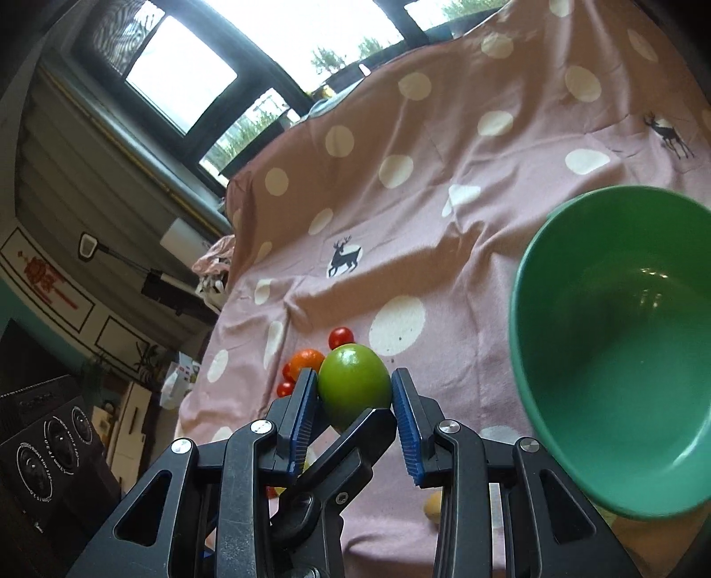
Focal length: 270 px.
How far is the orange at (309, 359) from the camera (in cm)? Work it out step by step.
Physical span ≈ 4.1 cm
Edges: (289, 369), (323, 354)
Apparent span = √((323 - 289)² + (369 - 354)²) = 37 px
Distance from the camera = focal length · physical span / apparent span = 270 · 4.1 / 37 = 29.9 cm
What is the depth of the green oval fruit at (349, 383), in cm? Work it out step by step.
Physical span ≈ 2.9 cm
Edges: (321, 398), (384, 366)
Apparent span = √((384 - 321)² + (398 - 366)²) = 71 px
Distance from the camera = focal length · physical span / apparent span = 270 · 2.9 / 71 = 11.0 cm
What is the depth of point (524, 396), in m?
0.10
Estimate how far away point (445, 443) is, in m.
0.07
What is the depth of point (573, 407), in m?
0.12
